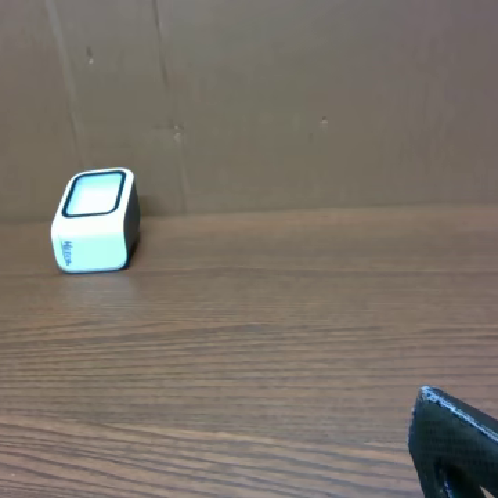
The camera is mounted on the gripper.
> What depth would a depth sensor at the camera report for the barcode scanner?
522 mm
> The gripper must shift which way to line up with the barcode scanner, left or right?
left
